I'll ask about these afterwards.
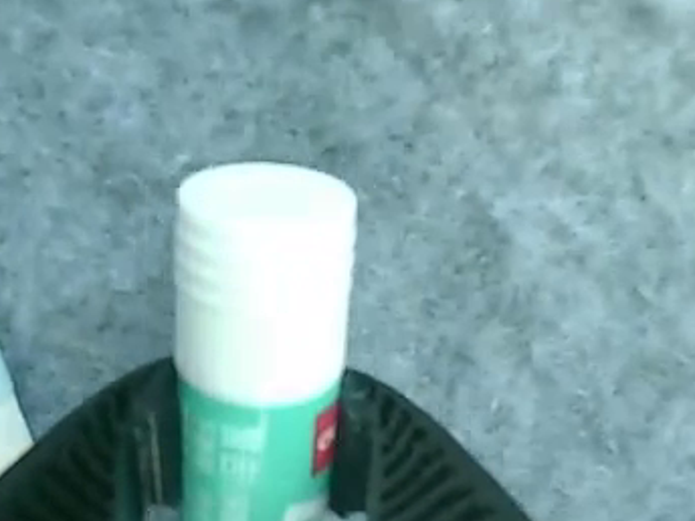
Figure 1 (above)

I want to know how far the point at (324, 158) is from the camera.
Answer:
About 142 mm.
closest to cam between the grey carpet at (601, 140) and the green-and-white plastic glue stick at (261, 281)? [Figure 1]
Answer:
The green-and-white plastic glue stick.
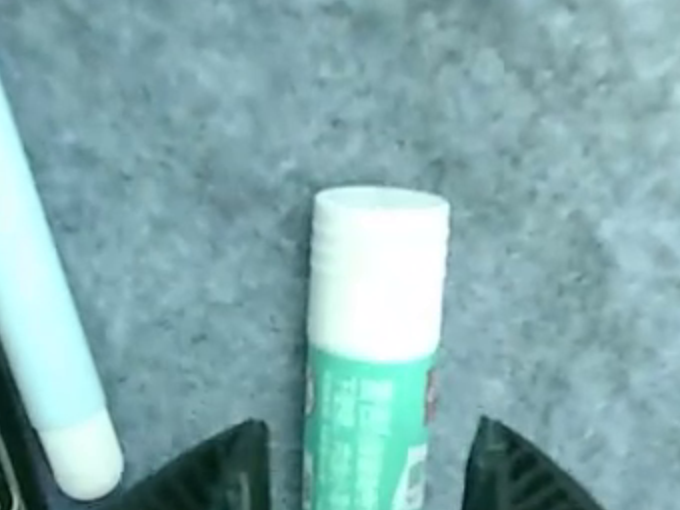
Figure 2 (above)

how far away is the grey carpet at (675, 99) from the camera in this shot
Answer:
About 138 mm.
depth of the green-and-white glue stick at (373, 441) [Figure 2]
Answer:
About 133 mm.
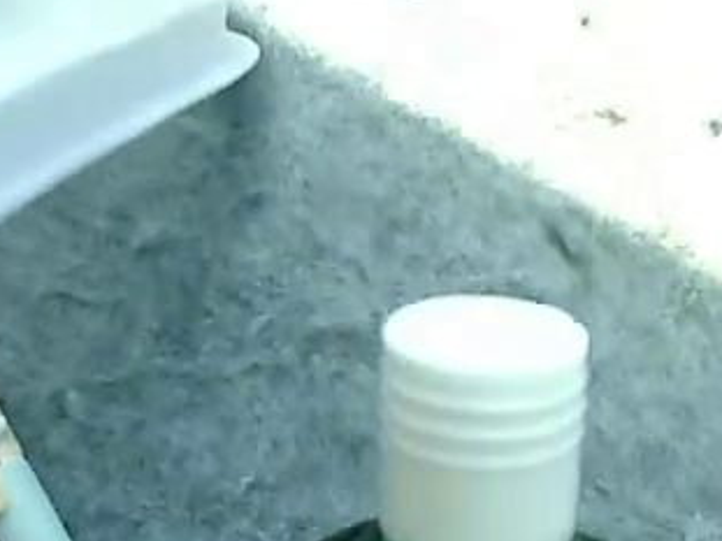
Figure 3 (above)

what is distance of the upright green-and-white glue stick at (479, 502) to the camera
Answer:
About 109 mm.
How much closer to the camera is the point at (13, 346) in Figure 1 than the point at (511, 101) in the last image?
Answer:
97 mm.
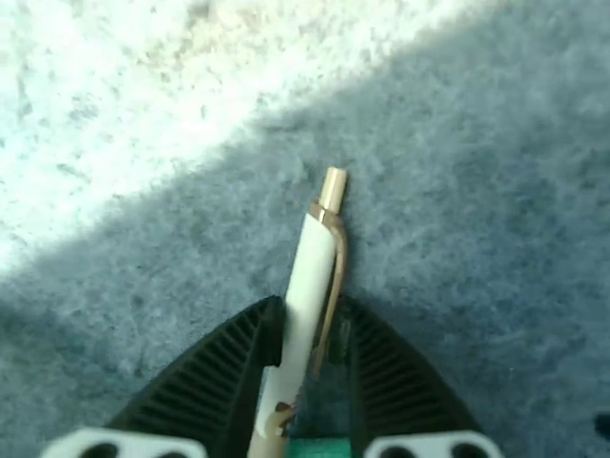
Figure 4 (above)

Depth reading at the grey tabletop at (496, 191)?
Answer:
About 114 mm.
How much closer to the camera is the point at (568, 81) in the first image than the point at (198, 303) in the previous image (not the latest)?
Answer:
100 mm.
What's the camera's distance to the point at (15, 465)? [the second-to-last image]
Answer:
About 230 mm.
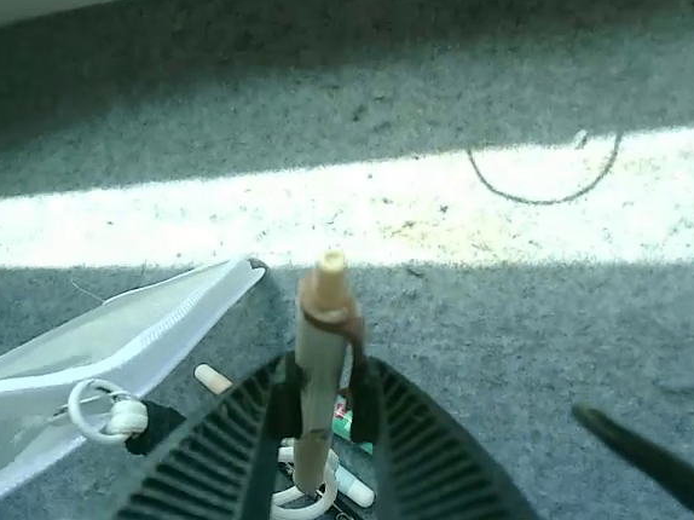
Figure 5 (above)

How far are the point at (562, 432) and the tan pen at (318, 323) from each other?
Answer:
About 240 mm.
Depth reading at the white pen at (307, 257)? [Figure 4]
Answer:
About 114 mm.
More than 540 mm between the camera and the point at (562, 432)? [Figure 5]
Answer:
No.
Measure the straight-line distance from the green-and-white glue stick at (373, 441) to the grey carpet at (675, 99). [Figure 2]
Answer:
About 69 mm.
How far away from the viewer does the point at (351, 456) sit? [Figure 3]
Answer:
About 231 mm.
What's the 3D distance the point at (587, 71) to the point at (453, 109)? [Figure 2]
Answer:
About 21 mm.
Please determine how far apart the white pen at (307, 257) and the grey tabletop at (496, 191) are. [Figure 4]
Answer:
About 53 mm.
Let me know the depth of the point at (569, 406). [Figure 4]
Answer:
About 137 mm.
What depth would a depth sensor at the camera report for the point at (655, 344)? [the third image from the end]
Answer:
About 229 mm.
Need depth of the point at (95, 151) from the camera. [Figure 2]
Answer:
About 138 mm.
